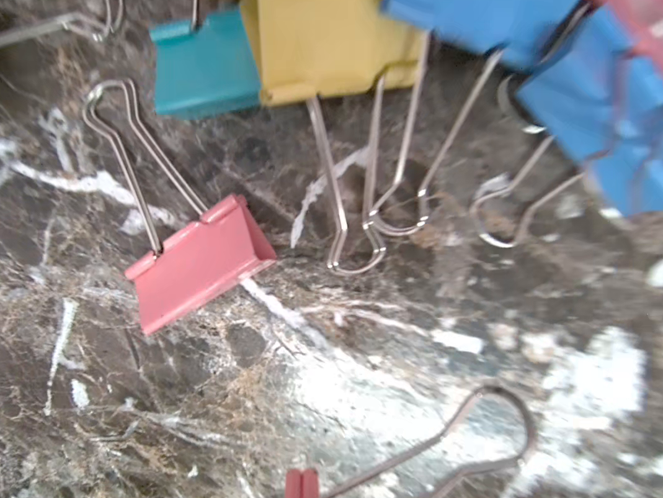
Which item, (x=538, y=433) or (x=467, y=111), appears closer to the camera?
(x=467, y=111)

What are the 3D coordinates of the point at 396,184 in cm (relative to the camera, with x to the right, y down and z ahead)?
(2.0, -1.8, 13.6)

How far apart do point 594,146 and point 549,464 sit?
109 millimetres

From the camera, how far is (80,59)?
0.151 metres

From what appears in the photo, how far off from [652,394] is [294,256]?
13.5 cm

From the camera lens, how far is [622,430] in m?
0.149

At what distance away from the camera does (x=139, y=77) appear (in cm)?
14.9

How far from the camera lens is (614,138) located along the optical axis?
0.121 metres

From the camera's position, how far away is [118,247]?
0.528ft

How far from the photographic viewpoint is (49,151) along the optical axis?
0.157m

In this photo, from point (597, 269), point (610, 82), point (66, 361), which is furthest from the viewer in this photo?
point (66, 361)

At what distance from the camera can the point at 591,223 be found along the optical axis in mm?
139

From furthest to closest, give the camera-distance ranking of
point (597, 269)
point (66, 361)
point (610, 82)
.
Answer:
point (66, 361)
point (597, 269)
point (610, 82)

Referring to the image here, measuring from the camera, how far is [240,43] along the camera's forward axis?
0.423 feet

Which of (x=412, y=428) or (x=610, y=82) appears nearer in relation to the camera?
(x=610, y=82)

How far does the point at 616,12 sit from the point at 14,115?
19.9 cm

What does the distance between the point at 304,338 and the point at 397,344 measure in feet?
0.117

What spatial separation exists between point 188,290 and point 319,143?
2.50 inches

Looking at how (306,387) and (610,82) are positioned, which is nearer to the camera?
(610,82)

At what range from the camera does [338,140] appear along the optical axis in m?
0.145

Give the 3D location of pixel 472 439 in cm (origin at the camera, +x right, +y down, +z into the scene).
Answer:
(5.4, 6.9, 15.6)

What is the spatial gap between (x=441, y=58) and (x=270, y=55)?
0.057 m

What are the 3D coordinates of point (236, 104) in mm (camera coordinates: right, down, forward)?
(-30, -41, 133)
